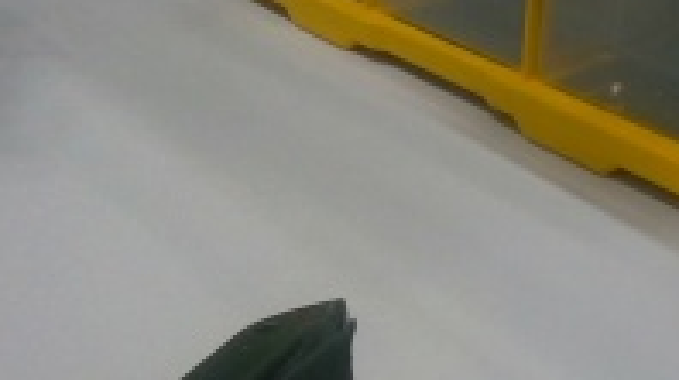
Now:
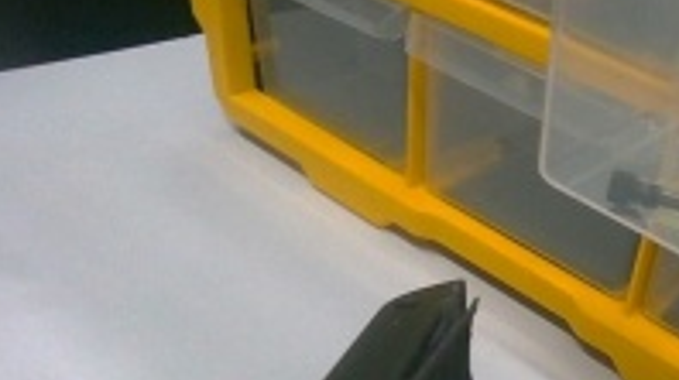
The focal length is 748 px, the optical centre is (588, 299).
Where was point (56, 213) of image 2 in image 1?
[90, 34]
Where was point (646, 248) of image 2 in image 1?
[533, 14]
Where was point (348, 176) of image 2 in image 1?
[320, 7]
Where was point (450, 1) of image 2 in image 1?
out of view
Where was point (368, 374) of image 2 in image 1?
on the gripper
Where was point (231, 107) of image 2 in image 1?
out of view
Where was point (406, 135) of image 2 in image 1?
out of view
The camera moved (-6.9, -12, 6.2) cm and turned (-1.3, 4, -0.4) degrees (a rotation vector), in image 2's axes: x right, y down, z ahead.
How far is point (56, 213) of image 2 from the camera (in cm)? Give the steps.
Match in image 1: (90, 34)
Lens distortion: small
Corrected for the turn = (90, 34) rotated by (1.3, -4, 0.4) degrees = (8, -3)
Parallax in y = -3 − 213 = -216 px
Pixels from centre = -3 − 299 = -302 px
Depth = (focal length × move down − pixels from centre × move ahead) ÷ parallax = (748 × (-12) − (-302) × 6.2) ÷ (-216) = (-8976 − (-1872.4)) ÷ (-216) = -7103.6 ÷ (-216) = 32.9 cm
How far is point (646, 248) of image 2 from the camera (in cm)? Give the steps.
Match in image 1: (533, 14)
Lens distortion: small
Corrected for the turn = (533, 14) rotated by (1.3, -4, 0.4) degrees = (481, -8)
Parallax in y = -8 − 248 = -256 px
Pixels from centre = -8 − 299 = -307 px
Depth = (focal length × move down − pixels from centre × move ahead) ÷ parallax = (748 × (-12) − (-307) × 6.2) ÷ (-256) = (-8976 − (-1903.4)) ÷ (-256) = -7072.6 ÷ (-256) = 27.6 cm
